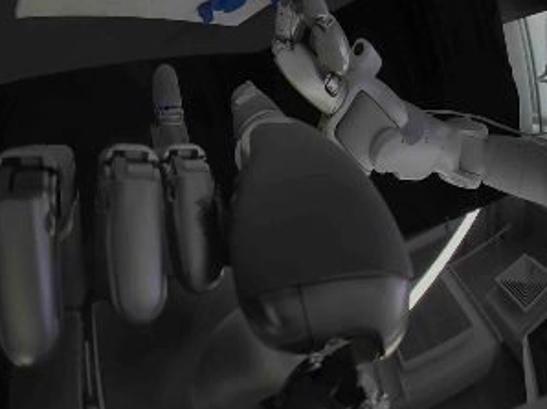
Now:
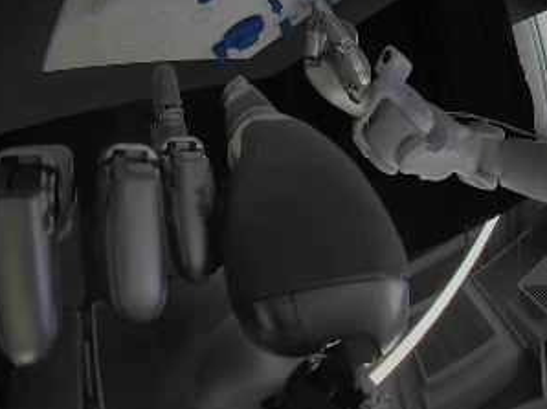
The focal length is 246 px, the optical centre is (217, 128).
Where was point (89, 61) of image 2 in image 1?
[65, 9]
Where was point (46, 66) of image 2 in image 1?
[20, 12]
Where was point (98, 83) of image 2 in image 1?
[76, 37]
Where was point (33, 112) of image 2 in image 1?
[8, 67]
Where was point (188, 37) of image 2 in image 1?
out of view
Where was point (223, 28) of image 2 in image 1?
out of view
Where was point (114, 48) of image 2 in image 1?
out of view
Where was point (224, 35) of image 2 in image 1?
out of view
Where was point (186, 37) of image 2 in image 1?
out of view
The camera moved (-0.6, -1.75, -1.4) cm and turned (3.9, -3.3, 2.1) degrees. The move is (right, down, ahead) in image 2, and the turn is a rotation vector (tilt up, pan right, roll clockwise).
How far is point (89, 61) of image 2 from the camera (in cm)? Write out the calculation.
Same point in image 1: (65, 9)
Lens distortion: too large to triangulate
Depth by eye ≈ 22.1 cm
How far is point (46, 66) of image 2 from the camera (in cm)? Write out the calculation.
Same point in image 1: (20, 12)
Lens distortion: too large to triangulate
Depth by eye ≈ 18.9 cm
